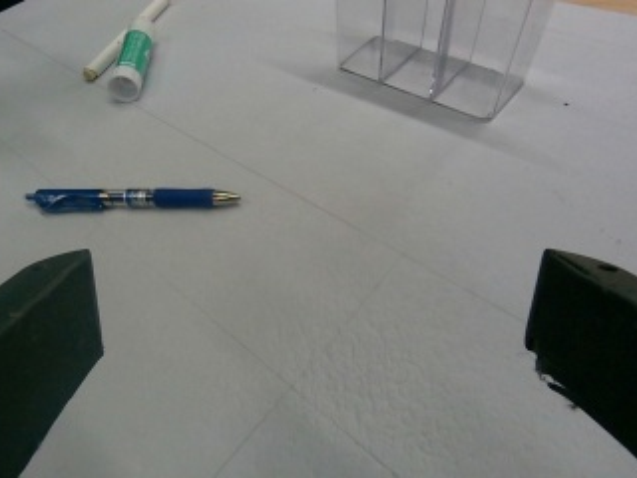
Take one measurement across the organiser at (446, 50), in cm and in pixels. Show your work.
Physical size ≈ 13.0 cm
Opposite edges: (339, 59), (530, 59)
Size in pixels = 530 - 339 = 191 px
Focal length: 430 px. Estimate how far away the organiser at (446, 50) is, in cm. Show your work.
Distance from the camera = focal length * physical size / size in pixels = 430 * 13.0 / 191 = 29.3 cm
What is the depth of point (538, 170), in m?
0.256
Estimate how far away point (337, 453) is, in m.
0.179
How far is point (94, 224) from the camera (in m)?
0.277
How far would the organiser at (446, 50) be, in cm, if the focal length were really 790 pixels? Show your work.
Distance from the camera = focal length * physical size / size in pixels = 790 * 13.0 / 191 = 53.8 cm
